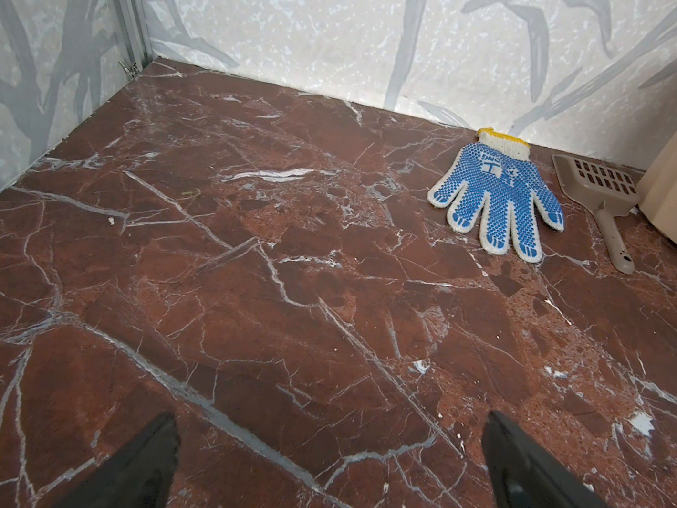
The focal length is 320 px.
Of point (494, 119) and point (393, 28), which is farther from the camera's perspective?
point (494, 119)

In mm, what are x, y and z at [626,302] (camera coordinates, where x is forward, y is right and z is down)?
(326, 285, 45)

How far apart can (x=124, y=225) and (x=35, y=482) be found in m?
0.173

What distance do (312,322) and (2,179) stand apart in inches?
14.49

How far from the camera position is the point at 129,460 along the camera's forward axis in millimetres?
73

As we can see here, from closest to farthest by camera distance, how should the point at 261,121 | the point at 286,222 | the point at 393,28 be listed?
the point at 286,222
the point at 261,121
the point at 393,28

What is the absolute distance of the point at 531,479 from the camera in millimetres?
75

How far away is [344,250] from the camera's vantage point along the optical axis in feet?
0.986

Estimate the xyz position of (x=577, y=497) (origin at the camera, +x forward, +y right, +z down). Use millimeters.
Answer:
(65, 46, 44)

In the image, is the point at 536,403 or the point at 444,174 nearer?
the point at 536,403

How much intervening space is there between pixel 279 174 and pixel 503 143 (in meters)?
0.318

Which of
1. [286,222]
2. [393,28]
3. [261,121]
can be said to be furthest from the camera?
[393,28]

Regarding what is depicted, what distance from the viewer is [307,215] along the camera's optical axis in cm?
31.9

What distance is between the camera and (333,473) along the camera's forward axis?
196mm

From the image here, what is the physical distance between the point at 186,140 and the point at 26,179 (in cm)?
14.5

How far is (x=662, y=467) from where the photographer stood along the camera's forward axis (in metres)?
0.236

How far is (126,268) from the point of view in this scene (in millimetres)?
249

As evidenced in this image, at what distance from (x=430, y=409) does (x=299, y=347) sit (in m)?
0.101

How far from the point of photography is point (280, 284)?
267mm

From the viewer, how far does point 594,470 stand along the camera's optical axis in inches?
8.89

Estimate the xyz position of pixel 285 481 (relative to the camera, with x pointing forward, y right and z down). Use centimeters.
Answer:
(19.0, -3.2, 12.4)

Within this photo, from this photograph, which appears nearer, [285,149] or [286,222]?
[286,222]

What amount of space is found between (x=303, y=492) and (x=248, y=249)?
172 millimetres
